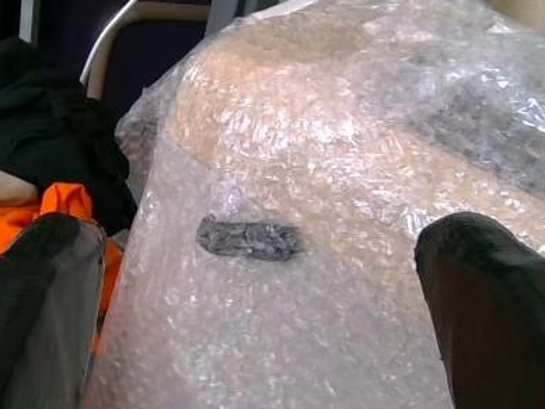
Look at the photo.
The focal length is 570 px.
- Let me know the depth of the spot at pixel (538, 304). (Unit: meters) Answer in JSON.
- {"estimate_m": 0.072}
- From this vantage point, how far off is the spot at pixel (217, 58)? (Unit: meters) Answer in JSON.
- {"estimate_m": 0.276}
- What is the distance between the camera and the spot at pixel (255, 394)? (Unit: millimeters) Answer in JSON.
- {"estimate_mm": 261}
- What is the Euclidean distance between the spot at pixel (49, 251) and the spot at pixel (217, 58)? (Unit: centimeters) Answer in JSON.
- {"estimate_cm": 21.5}
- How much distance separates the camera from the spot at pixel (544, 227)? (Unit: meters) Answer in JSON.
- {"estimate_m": 0.196}
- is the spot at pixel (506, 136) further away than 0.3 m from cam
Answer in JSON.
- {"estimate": false}
